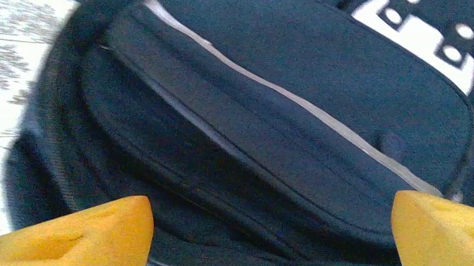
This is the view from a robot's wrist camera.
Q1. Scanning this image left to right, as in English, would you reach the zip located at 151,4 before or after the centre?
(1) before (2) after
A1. (1)

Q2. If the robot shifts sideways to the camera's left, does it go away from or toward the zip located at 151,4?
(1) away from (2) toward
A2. (2)

